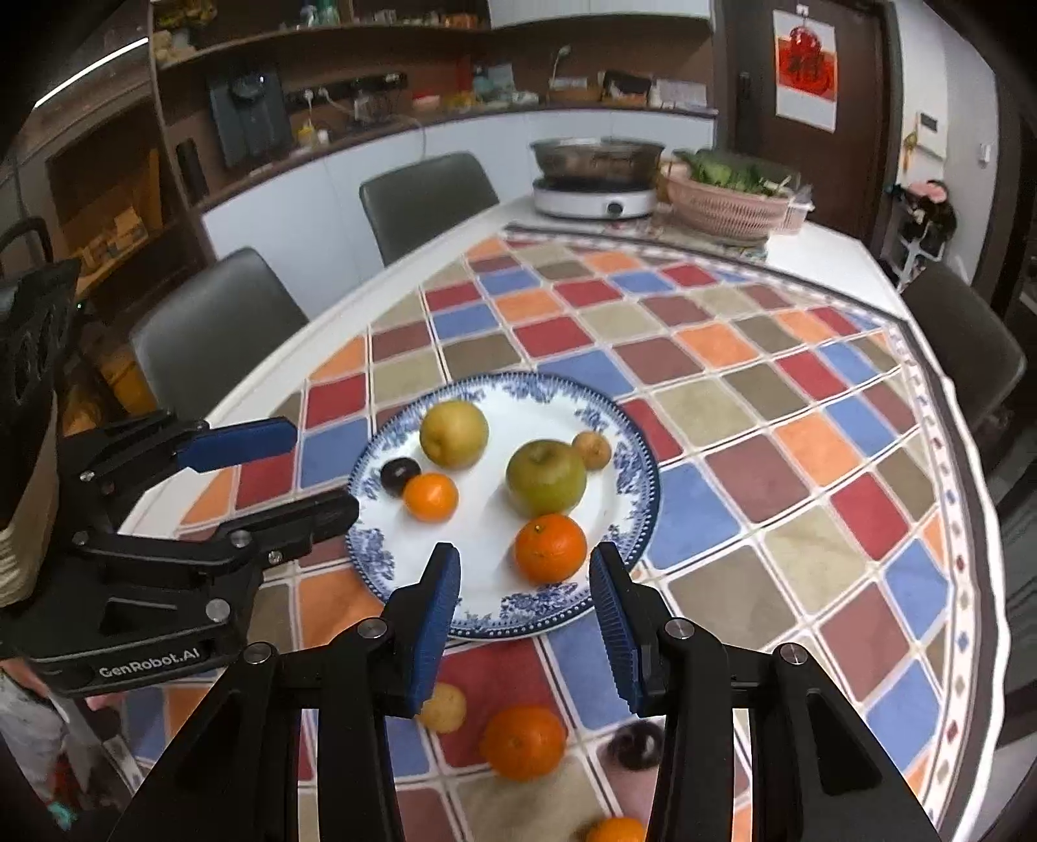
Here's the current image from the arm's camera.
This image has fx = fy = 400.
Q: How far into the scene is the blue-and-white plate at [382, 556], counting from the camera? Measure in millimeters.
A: 237
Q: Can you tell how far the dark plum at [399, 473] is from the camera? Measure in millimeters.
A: 263
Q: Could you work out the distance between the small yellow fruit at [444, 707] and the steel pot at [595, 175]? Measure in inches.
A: 29.5
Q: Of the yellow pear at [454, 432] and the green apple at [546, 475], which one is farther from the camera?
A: yellow pear
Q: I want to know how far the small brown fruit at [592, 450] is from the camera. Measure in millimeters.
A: 261
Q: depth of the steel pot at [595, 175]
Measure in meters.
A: 0.578
